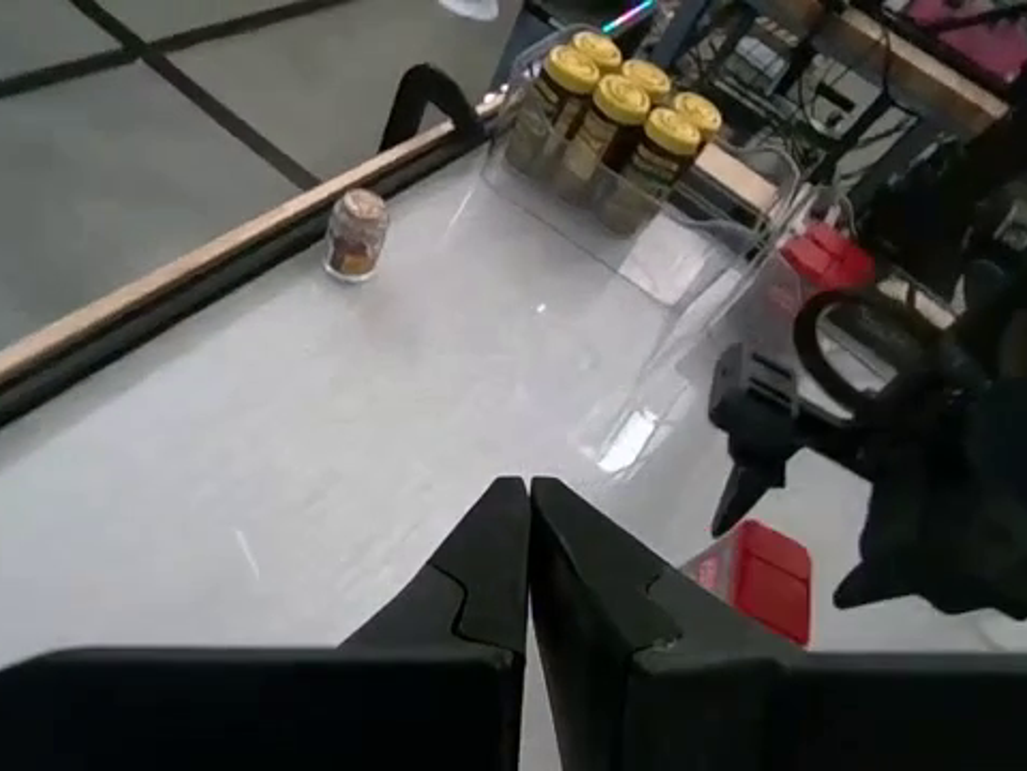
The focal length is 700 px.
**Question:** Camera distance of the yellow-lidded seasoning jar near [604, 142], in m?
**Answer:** 0.602m

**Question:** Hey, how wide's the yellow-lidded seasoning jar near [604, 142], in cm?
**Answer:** 5.1cm

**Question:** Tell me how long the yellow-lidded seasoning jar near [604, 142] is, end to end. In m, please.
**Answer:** 0.111m

